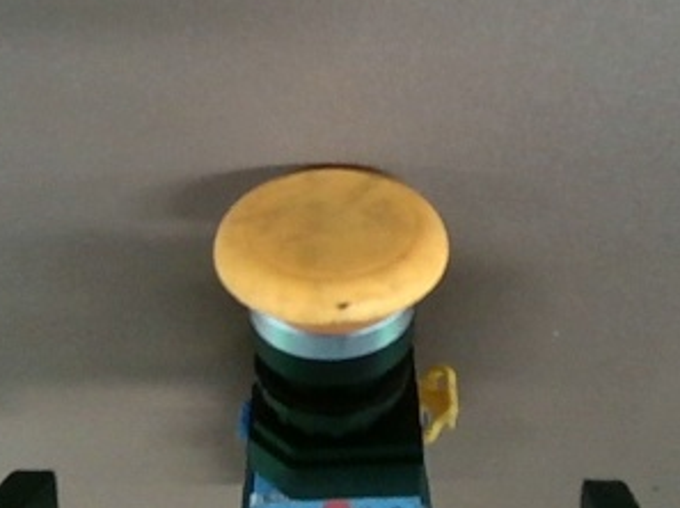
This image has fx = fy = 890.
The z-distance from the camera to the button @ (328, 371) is 150 millimeters.
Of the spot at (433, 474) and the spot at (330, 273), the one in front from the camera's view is the spot at (330, 273).
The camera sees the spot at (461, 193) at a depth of 165 millimeters.
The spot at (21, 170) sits 161 millimeters from the camera.
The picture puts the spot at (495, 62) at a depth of 150 millimeters.
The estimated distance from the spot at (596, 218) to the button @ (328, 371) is 60 millimeters.
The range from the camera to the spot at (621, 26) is 146 millimeters.
